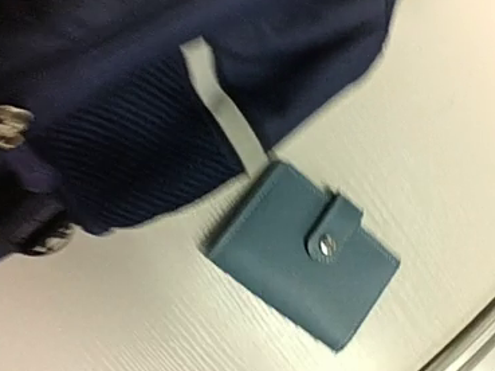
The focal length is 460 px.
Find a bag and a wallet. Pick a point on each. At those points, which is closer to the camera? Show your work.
Bag: pixel (99, 46), depth ≈ 13.1 cm
Wallet: pixel (302, 252), depth ≈ 27.2 cm
Comparison: 13.1 < 27.2
Closer: bag
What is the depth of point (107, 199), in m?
0.175
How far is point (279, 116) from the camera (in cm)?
19.5
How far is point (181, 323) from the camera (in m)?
0.264
